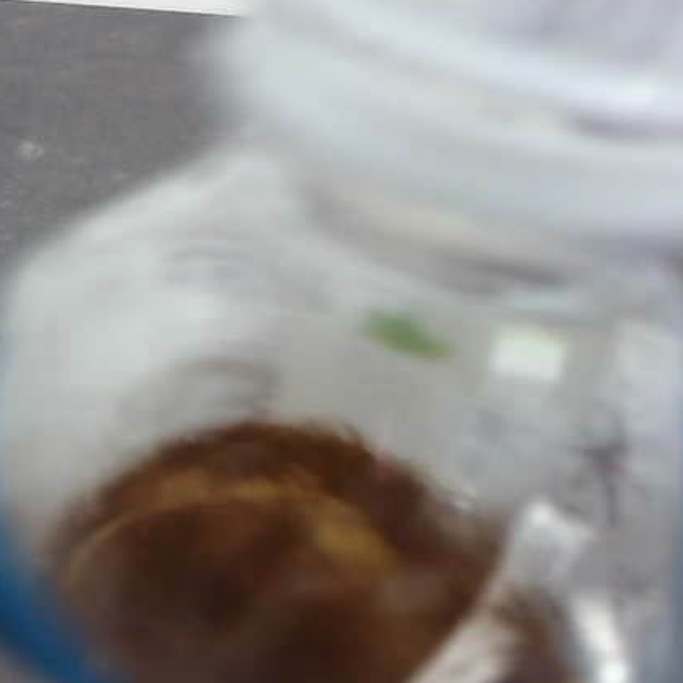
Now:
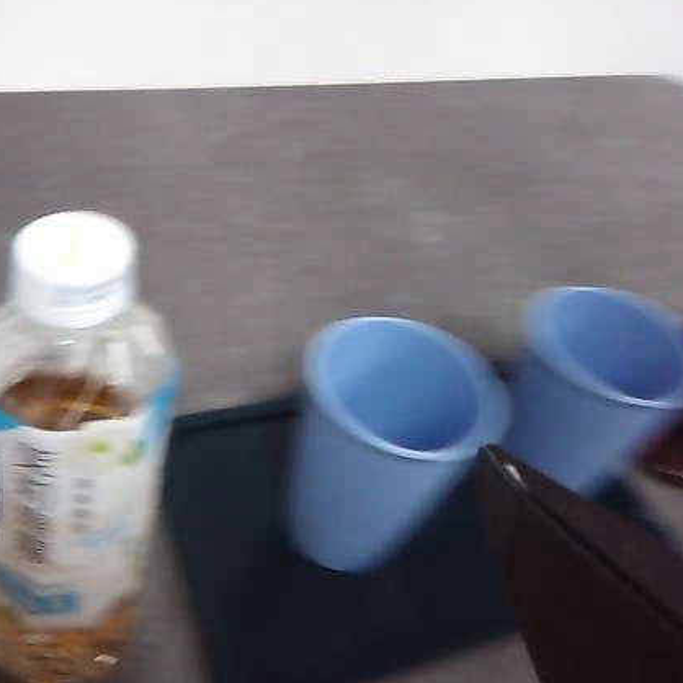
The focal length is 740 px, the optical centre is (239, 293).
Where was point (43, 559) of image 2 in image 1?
out of view
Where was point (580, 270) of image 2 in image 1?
out of view
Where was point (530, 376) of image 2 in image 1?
out of view
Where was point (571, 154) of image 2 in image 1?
out of view
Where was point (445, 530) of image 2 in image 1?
out of view
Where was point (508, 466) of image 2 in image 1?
on the gripper
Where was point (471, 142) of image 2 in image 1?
out of view
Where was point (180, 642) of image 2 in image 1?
out of view
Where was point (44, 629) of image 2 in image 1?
out of view
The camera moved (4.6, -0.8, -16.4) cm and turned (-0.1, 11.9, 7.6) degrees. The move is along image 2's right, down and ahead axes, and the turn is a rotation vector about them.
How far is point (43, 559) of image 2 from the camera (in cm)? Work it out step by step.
Match in image 1: out of view, so can't triangulate
Depth ≈ 24.4 cm
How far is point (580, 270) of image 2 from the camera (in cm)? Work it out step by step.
Match in image 1: out of view, so can't triangulate
Depth ≈ 61.7 cm
